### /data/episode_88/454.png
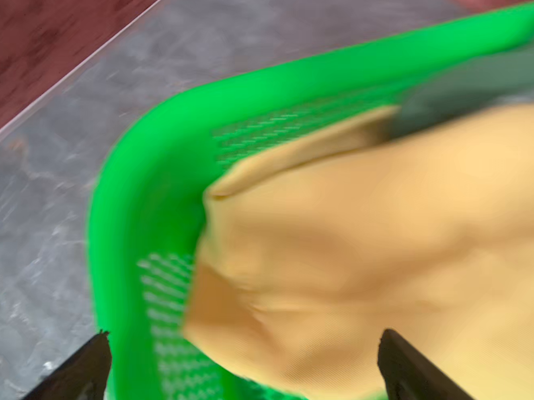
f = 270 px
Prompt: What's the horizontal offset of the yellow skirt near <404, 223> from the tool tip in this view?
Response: right: 4 in

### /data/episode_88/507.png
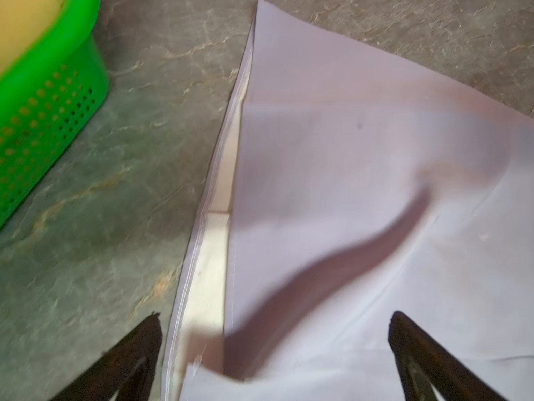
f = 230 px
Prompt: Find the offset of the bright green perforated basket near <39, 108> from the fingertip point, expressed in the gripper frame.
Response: left: 6 in, up: 3 in and forward: 4 in

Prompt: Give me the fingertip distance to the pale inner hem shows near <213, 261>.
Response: 5 in

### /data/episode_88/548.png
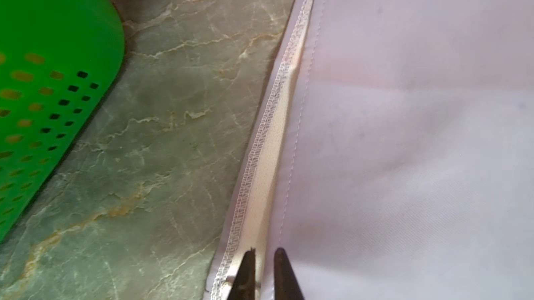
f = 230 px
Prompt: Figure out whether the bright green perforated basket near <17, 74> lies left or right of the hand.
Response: left

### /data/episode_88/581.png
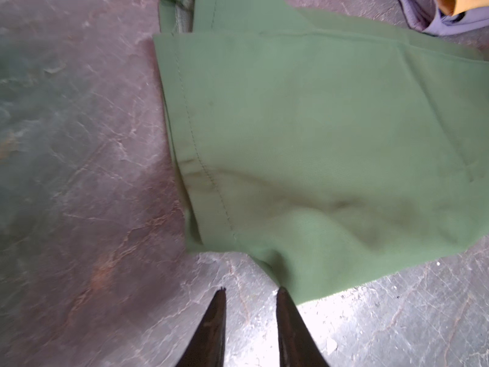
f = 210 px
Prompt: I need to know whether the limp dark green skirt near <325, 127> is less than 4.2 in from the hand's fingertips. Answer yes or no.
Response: no

